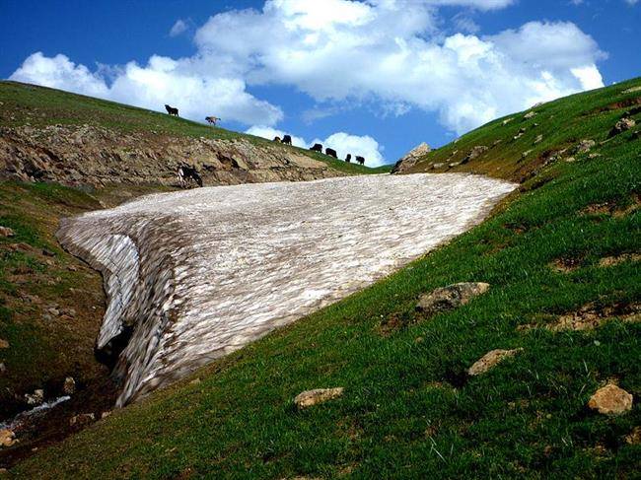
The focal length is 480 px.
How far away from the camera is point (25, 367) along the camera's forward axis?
23531 millimetres

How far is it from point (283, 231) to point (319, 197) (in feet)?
58.0

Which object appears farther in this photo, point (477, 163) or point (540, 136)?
point (477, 163)

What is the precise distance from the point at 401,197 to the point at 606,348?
34798 mm

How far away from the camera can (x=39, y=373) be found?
23.6 m

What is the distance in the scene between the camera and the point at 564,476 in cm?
582

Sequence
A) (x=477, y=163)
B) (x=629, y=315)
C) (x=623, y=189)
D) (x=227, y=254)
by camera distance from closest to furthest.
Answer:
(x=629, y=315)
(x=623, y=189)
(x=227, y=254)
(x=477, y=163)

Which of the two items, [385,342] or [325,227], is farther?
[325,227]

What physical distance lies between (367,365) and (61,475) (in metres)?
7.83

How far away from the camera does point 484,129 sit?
77.6 meters

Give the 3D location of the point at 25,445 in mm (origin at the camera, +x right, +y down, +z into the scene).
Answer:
(-10294, 7184, 16797)

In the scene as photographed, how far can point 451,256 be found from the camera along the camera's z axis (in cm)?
1655

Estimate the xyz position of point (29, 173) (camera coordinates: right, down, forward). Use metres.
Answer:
(-41.76, -9.47, 69.06)

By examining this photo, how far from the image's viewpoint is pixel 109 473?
34.3ft

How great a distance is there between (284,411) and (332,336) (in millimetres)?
3673

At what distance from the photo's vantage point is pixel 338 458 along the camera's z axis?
25.8ft

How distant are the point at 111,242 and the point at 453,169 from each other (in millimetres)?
41010

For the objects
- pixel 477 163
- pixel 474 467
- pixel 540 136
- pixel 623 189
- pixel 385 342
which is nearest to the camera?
pixel 474 467

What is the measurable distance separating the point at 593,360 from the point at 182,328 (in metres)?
16.2

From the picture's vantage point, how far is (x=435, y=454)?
22.9 ft

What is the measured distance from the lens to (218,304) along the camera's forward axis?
22.0 metres

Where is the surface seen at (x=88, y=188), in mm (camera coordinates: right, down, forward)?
(-35660, -7874, 74000)

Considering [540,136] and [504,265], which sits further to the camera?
[540,136]
